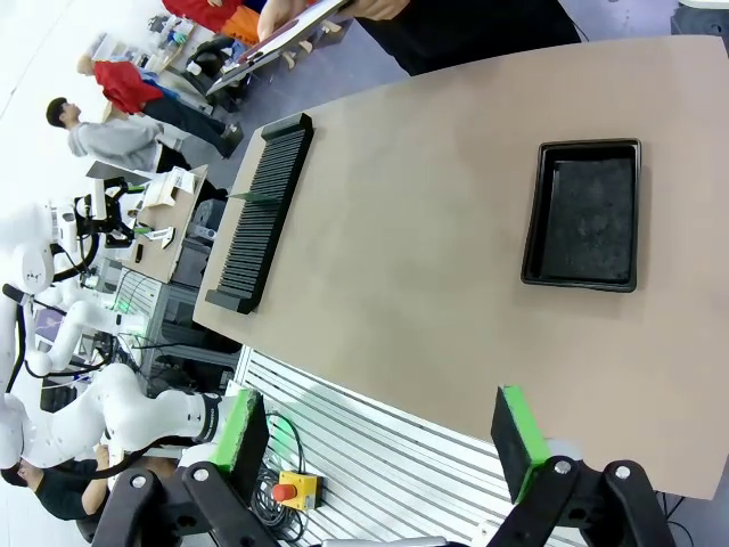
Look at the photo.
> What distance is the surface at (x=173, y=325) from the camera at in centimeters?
It's about 244 centimetres away.
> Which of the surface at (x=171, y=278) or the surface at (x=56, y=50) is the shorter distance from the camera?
The surface at (x=171, y=278) is the nearer one.
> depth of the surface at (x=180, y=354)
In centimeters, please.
Estimated at 192 centimetres.
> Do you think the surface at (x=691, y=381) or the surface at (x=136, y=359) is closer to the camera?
the surface at (x=691, y=381)
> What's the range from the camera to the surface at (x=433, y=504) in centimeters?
The surface at (x=433, y=504) sits about 63 centimetres away.
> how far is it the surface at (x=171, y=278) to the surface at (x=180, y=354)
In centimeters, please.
It's about 40 centimetres.
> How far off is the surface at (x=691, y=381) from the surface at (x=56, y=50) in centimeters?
It comes to 551 centimetres.
